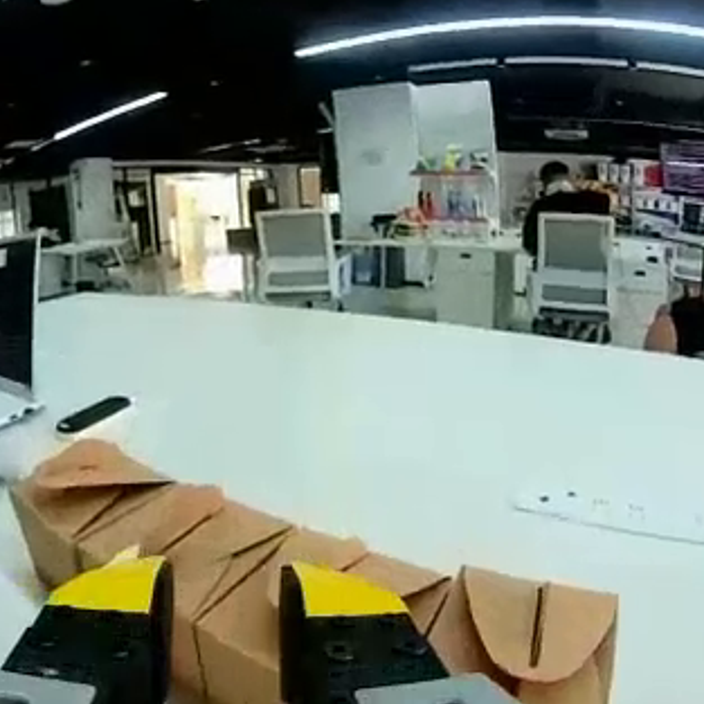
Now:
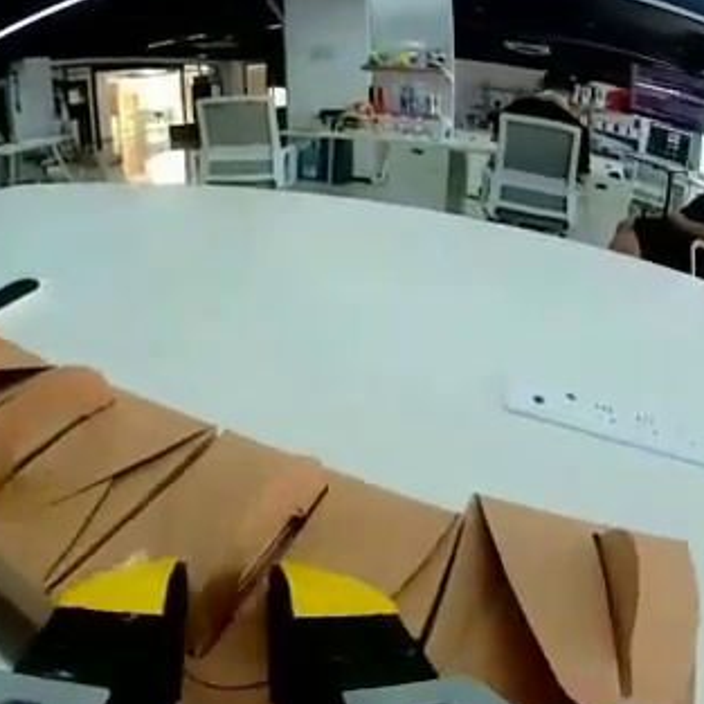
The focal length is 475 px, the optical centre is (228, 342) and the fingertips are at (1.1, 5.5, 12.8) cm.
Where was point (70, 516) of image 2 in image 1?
[202, 580]
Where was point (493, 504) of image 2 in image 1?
[474, 571]
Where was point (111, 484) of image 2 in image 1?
[228, 562]
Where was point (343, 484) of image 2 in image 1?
[378, 558]
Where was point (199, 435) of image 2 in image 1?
[285, 530]
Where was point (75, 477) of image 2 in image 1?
[202, 558]
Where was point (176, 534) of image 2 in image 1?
[271, 589]
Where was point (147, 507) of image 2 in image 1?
[252, 574]
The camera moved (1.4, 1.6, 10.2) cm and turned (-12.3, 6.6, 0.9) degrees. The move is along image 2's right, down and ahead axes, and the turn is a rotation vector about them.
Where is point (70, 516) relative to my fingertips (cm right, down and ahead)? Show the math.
Match in image 1: (202, 580)
Lens distortion: too large to triangulate
Depth ≈ 14.3 cm
Right of the camera ≈ -5.2 cm
Down from the camera ≈ 5.7 cm
Offset = (right, down, depth) - fingertips = (-5.2, 5.7, 14.3) - (1.1, 5.5, 12.8) = (-6.3, 0.2, 1.5) cm
Is that point where the fingertips would close? no
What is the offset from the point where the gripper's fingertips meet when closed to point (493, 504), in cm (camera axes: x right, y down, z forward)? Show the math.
Match in image 1: (474, 571)
Lens distortion: too large to triangulate
Depth ≈ 13.3 cm
Right of the camera ≈ 8.8 cm
Down from the camera ≈ 5.4 cm
Offset = (right, down, depth) - fingertips = (8.8, 5.4, 13.3) - (1.1, 5.5, 12.8) = (7.7, -0.1, 0.5) cm
Is that point where the fingertips would close? no
